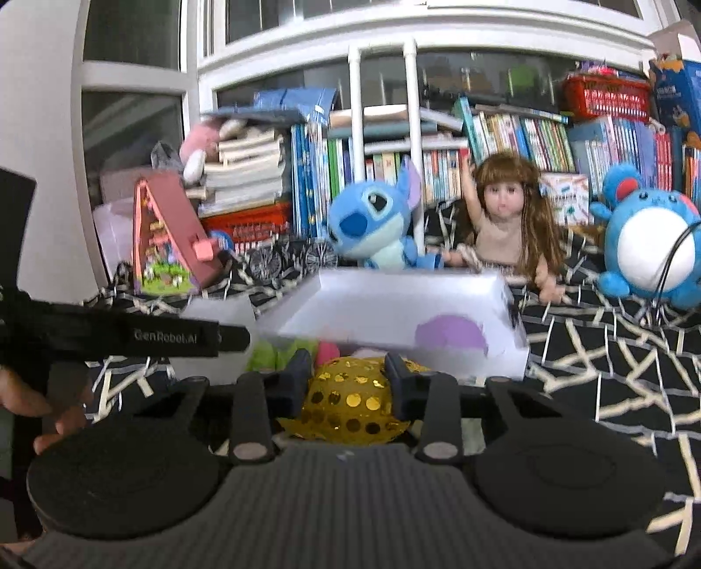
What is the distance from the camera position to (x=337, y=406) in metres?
0.116

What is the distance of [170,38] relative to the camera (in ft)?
2.237

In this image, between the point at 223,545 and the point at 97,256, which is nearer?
the point at 223,545

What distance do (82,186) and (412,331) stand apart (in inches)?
28.01

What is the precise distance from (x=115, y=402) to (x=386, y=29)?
35.96 inches

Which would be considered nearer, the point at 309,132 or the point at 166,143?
the point at 309,132

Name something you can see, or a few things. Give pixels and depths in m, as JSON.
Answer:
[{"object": "gold sequinned pouch", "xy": [351, 401], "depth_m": 0.117}]

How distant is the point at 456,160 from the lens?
1.876 feet

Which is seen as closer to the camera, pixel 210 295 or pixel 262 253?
pixel 210 295

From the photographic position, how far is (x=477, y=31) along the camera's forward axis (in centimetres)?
57.4

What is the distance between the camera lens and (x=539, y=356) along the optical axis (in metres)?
0.303

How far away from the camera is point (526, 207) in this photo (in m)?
0.449

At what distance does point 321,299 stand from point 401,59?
0.685m

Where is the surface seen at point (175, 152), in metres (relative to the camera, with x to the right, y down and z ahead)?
(-0.477, -0.355, 0.772)

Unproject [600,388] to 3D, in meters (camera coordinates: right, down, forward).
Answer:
(0.249, 0.108, 0.236)

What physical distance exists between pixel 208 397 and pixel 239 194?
0.614 metres

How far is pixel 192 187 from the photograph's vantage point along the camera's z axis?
0.632 metres

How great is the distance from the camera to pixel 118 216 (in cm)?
62.2
